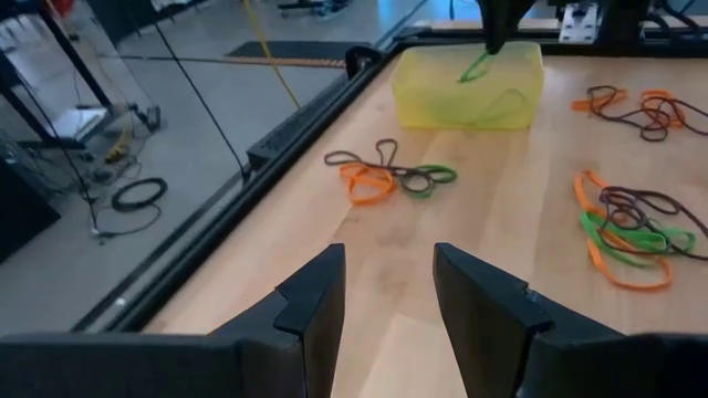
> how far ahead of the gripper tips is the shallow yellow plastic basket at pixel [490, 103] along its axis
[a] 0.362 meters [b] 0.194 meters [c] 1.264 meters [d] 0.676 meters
[a] 0.362 meters
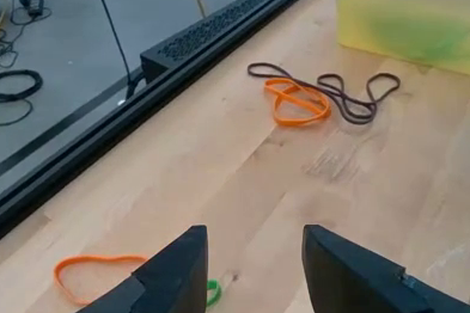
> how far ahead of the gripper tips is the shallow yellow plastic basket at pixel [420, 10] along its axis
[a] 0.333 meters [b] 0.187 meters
[a] 0.333 meters
